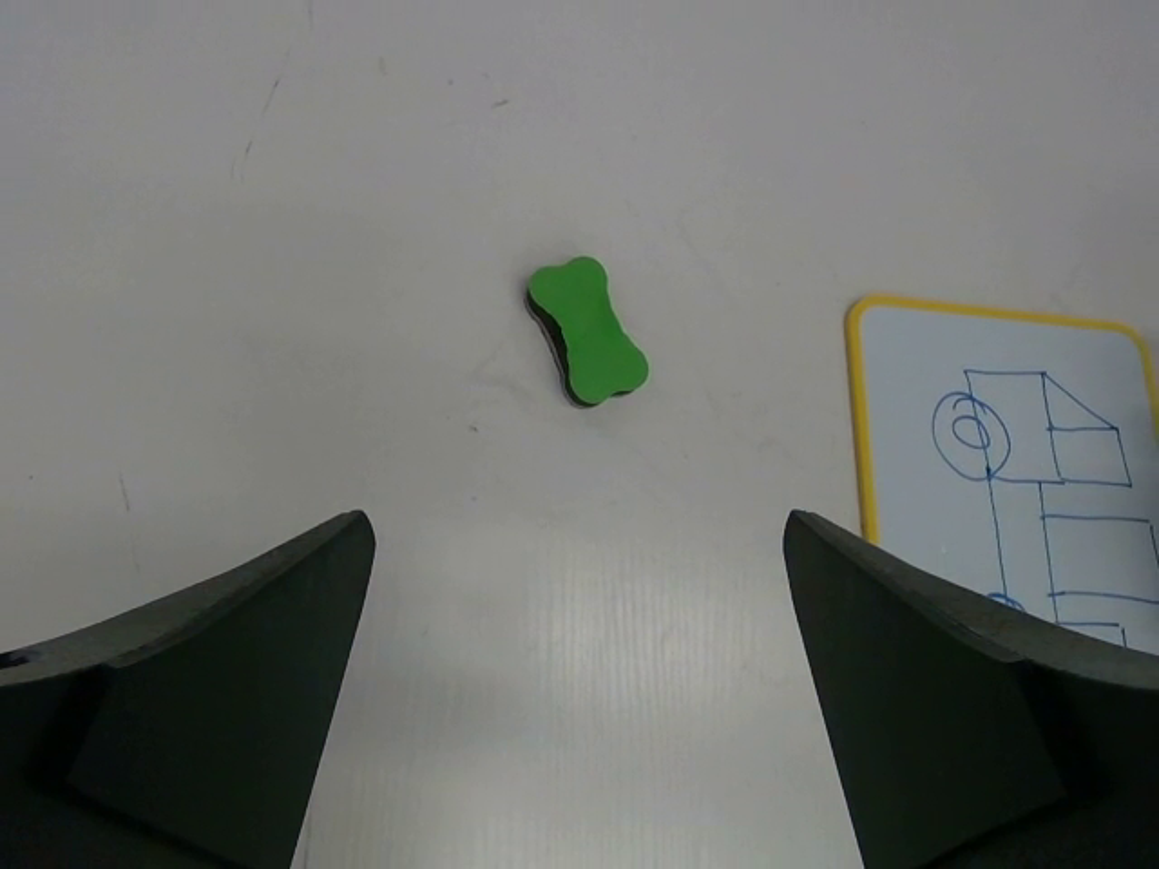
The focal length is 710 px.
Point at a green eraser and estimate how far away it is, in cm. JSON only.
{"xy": [602, 362], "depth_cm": 34.8}
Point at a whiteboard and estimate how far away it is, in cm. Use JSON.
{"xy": [1007, 448], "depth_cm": 39.9}
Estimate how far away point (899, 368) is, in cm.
39.6
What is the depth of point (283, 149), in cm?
35.3
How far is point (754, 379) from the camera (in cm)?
37.7
